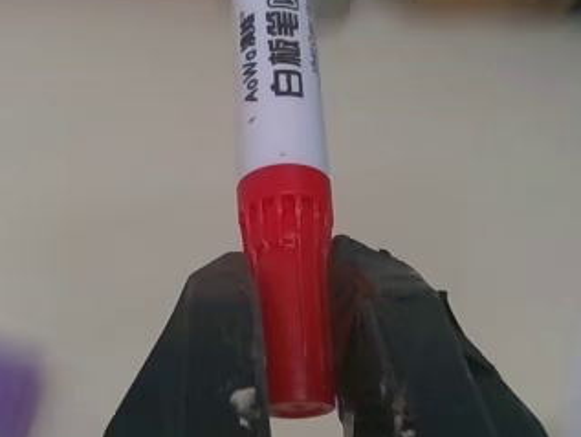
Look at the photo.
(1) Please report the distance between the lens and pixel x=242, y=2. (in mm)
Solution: It's about 120 millimeters away.
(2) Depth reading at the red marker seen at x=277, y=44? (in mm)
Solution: It's 115 millimeters away.
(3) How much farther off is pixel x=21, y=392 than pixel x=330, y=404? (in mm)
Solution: 92 millimeters farther.
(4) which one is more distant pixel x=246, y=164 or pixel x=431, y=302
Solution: That would be pixel x=246, y=164.
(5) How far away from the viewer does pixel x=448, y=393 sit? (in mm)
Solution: 67 millimeters.
